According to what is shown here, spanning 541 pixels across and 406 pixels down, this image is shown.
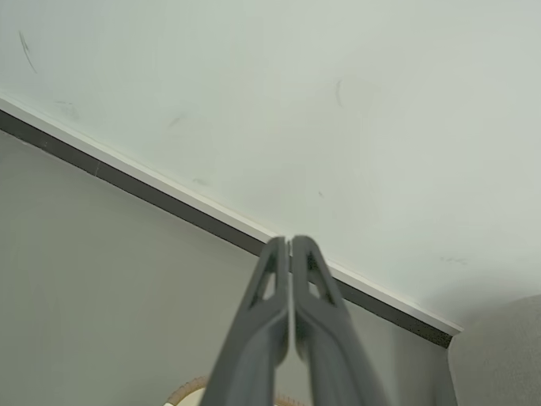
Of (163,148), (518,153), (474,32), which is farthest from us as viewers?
(163,148)

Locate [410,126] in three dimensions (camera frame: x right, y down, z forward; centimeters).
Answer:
(22.1, -12.1, 60.8)

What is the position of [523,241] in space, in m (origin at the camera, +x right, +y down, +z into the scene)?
(0.462, 0.071, 0.689)

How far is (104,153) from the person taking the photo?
2.360ft

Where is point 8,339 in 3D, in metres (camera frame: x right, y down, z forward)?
(-0.338, 0.175, 0.491)

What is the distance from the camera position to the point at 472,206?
0.667 meters

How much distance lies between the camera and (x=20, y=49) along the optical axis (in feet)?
2.104

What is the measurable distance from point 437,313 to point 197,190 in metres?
0.572

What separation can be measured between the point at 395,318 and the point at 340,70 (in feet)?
1.793

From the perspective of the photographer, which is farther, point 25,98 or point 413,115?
point 25,98

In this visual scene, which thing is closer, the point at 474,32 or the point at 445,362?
the point at 474,32

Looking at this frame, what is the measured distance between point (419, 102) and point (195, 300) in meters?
0.486

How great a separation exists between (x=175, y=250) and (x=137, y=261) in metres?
0.079

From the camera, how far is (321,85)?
59.6 cm

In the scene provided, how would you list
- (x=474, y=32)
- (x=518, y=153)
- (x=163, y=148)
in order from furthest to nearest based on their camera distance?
(x=163, y=148)
(x=518, y=153)
(x=474, y=32)

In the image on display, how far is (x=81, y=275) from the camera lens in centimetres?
60.2

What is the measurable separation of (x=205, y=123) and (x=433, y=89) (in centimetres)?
36.5

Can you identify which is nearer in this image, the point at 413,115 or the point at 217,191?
the point at 413,115

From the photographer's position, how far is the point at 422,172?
0.649 m

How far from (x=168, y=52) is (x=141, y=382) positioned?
48.8 cm

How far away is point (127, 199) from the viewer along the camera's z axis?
2.478 ft

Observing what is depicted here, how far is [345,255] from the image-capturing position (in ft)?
2.539

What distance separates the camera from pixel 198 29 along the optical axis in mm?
581
